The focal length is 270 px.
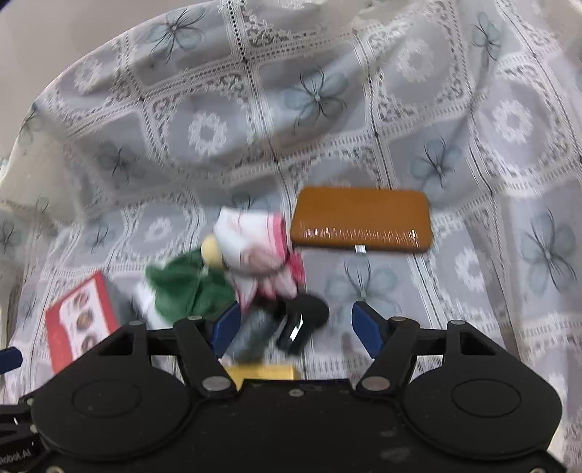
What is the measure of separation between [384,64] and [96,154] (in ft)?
1.055

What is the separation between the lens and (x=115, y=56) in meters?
0.176

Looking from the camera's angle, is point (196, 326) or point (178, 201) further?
point (178, 201)

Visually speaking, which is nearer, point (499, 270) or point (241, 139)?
point (499, 270)

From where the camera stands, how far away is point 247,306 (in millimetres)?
217

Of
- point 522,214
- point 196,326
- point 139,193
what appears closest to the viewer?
point 196,326

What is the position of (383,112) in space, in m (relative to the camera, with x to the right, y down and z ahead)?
(0.082, -0.122, 0.228)

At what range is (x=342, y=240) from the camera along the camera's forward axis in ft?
0.851

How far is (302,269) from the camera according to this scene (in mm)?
250

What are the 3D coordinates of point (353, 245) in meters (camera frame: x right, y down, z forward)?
(0.054, 0.003, 0.257)

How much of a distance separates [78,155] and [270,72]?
0.249m

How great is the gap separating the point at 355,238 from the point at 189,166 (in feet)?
0.612

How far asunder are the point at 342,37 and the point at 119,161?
270 mm

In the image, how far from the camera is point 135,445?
3.5cm

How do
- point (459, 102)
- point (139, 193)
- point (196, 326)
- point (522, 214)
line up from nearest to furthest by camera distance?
point (196, 326), point (522, 214), point (459, 102), point (139, 193)

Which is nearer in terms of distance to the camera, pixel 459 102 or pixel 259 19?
pixel 259 19

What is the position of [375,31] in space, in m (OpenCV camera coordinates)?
(0.073, -0.192, 0.186)

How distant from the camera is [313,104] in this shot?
0.779 ft

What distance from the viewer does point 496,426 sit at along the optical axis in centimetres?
3.7

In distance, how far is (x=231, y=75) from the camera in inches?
8.44

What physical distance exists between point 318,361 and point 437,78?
274 millimetres

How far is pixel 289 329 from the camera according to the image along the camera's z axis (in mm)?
206

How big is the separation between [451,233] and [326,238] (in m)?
0.129
